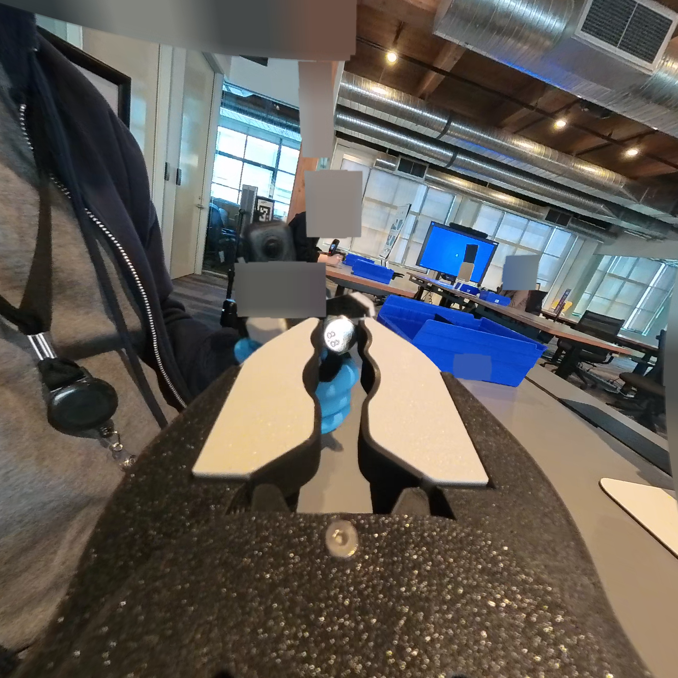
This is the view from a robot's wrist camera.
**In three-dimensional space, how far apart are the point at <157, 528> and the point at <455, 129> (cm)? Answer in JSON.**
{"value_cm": 510}

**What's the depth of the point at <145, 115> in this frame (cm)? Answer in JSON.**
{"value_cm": 235}

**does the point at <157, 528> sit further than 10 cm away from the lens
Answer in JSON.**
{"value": false}

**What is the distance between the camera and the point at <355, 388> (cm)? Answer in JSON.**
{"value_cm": 41}

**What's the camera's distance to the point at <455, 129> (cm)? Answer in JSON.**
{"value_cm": 391}

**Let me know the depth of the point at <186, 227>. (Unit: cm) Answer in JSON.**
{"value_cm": 351}

